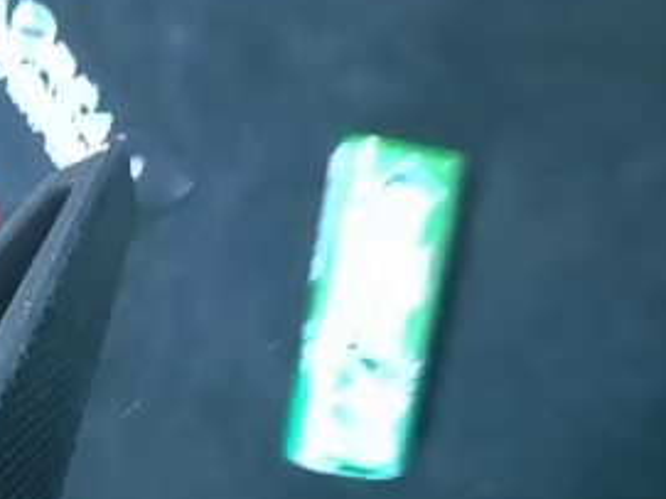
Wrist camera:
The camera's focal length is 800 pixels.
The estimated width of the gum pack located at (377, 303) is 3 centimetres.
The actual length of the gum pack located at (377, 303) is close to 8 centimetres.
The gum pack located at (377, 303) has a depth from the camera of 19 centimetres.
